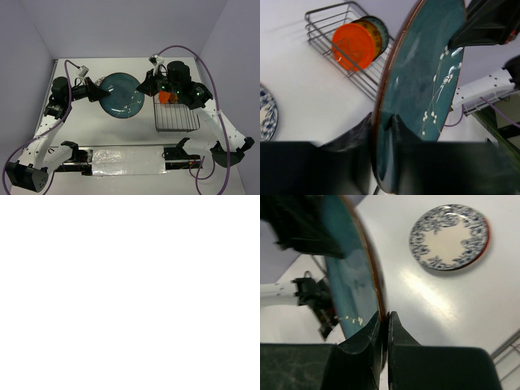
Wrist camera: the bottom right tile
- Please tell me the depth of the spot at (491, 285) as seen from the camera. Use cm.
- Roughly 44.1 centimeters.
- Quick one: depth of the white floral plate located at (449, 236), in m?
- Roughly 0.499 meters.
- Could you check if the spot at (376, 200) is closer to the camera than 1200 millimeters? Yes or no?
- Yes.
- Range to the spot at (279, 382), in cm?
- Roughly 3.0 centimeters.
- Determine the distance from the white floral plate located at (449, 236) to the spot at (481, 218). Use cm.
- Roughly 9.5 centimeters.
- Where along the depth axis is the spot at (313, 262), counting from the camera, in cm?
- Roughly 73.2 centimeters.
